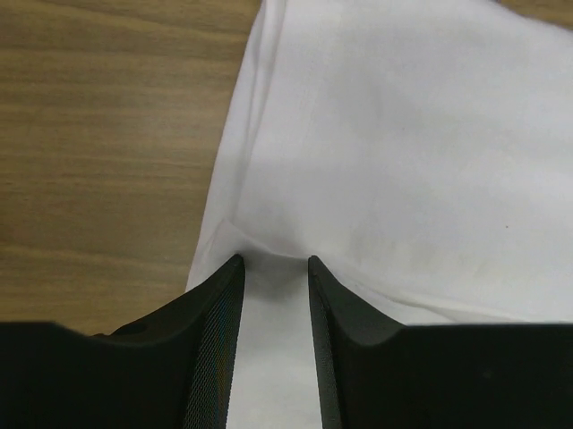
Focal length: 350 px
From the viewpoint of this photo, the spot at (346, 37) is 14.0 cm away.
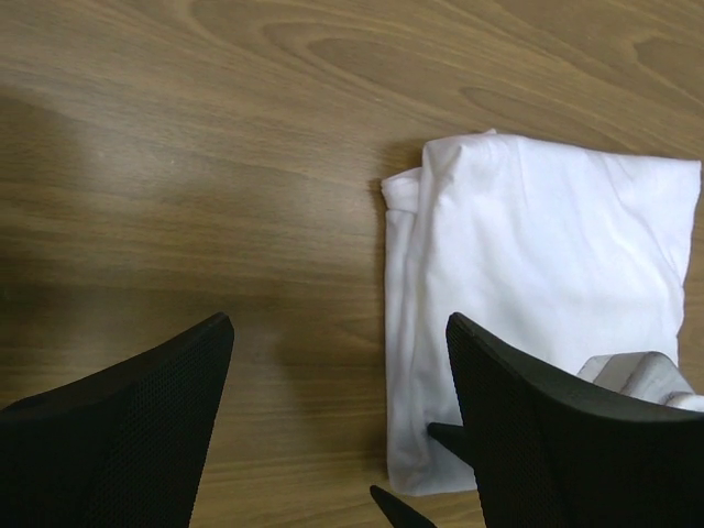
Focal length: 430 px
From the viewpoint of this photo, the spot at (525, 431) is 8.3 cm away.
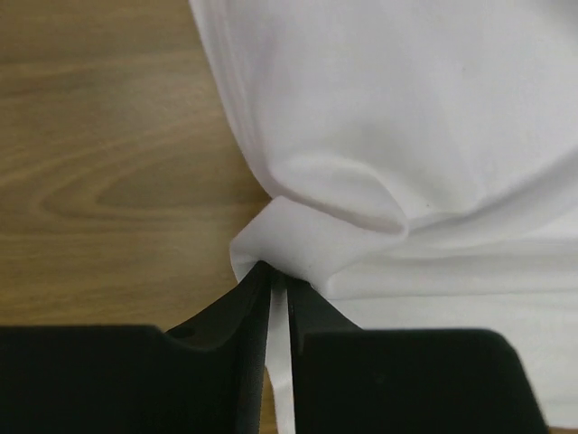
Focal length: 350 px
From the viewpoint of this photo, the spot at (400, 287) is 15.9 cm away.
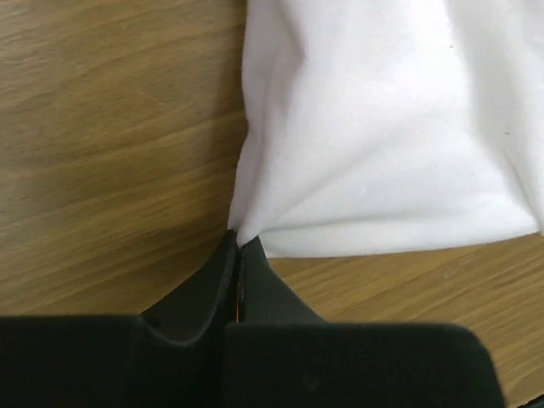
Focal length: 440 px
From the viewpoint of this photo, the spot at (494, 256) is 20.9 cm away.
